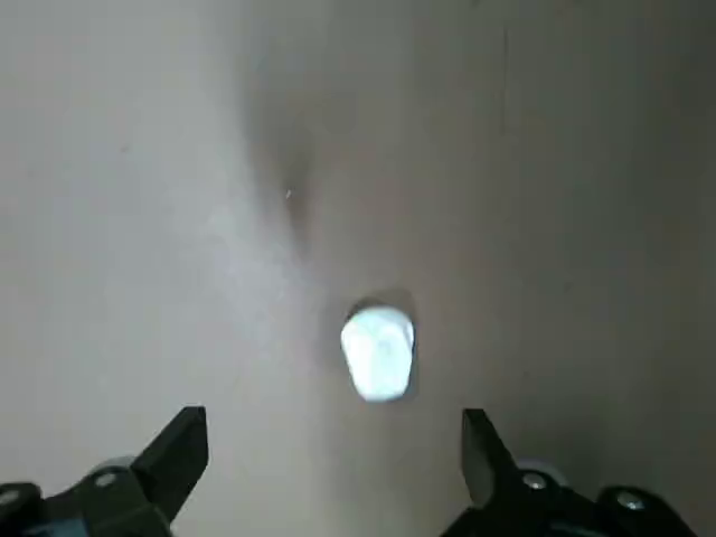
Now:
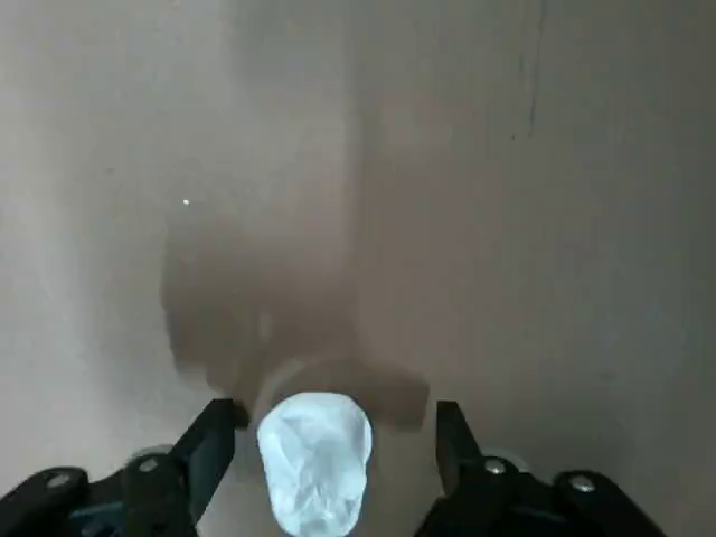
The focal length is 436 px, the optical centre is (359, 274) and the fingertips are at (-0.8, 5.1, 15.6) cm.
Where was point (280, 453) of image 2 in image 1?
[357, 346]
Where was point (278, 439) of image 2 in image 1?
[356, 337]
